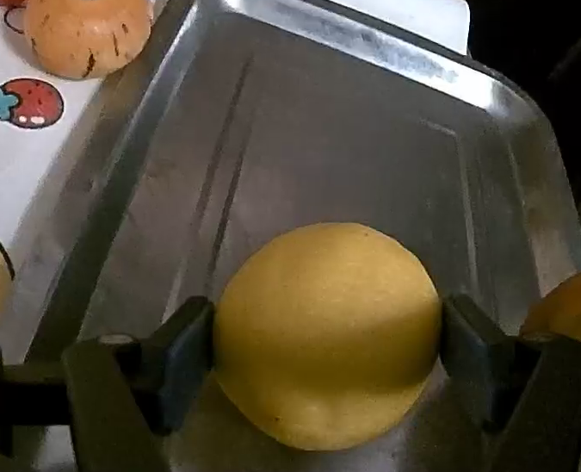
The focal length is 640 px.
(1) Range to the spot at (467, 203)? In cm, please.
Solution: Roughly 28.3 cm.
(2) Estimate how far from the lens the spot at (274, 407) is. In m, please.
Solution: Looks like 0.142 m.
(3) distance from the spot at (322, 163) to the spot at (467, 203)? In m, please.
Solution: Approximately 0.073 m.
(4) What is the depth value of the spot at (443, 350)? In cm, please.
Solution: Around 14.2 cm.
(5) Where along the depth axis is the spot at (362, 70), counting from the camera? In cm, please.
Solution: I'd estimate 31.3 cm.
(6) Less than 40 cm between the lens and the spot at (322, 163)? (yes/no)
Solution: Yes.
